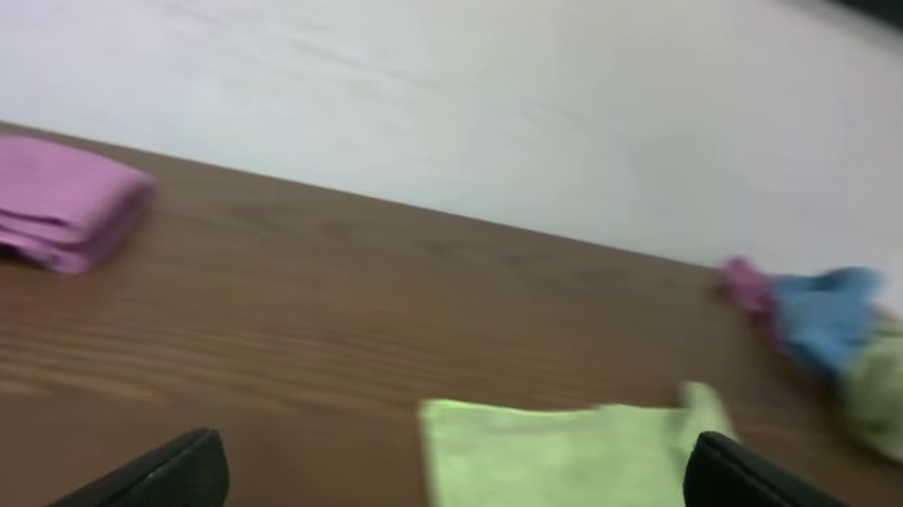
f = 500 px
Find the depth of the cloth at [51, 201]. It's roughly 33.4 centimeters from the lens.
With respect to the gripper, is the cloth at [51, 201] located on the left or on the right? Left, judging by the image.
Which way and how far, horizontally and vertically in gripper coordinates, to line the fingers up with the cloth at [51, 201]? It's 27.0 centimeters left and 2.8 centimeters down in the gripper's frame.
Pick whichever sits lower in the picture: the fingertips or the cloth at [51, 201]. The fingertips are lower in the picture.
